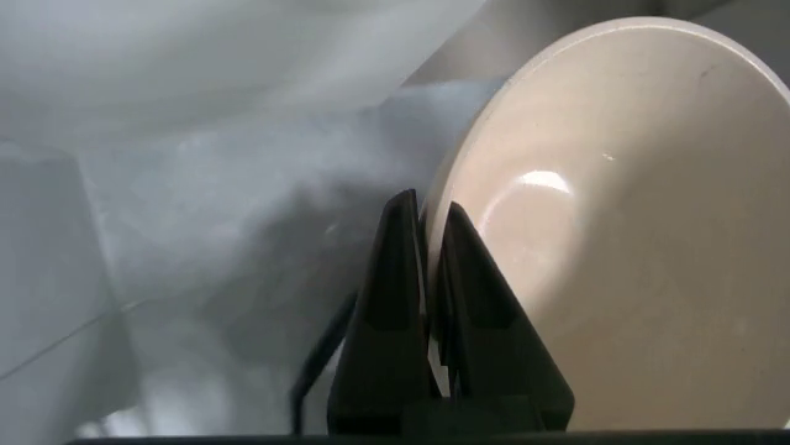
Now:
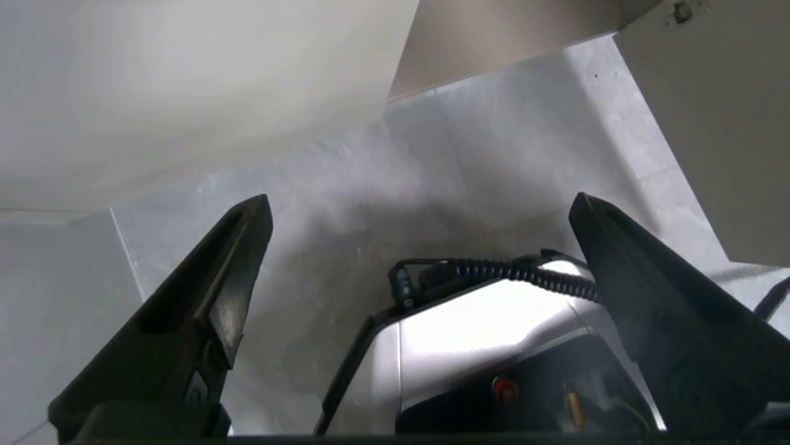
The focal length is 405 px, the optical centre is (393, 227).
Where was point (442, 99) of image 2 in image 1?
[431, 95]
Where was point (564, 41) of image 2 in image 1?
hidden
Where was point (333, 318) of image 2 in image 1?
[304, 291]
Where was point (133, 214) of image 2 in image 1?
[107, 163]
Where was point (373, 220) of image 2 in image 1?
[354, 201]
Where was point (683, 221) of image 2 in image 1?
hidden
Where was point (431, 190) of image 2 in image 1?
[411, 180]
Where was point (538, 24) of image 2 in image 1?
[533, 43]
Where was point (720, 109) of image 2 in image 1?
hidden
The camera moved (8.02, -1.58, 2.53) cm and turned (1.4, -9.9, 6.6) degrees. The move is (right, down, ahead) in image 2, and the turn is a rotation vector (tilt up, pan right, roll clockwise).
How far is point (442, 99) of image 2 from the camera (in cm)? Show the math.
Same point in image 1: (431, 95)
Lens distortion: small
Without the rotation = (431, 95) rotated by (-1.4, 9.9, -6.6) degrees = (487, 95)
Parallax in x = 487 - 442 = 45 px
Pixels from centre = 487 - 393 = 94 px
Depth = (focal length * move right - pixels from centre * move ahead) / parallax = (405 * 8.02 - 94 * 2.53) / 45 = (3248.1 - 237.82) / 45 = 3010.28 / 45 = 66.9 cm
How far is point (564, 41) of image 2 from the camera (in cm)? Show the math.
Same point in image 1: hidden, so can't triangulate
Depth by eye: about 53.5 cm
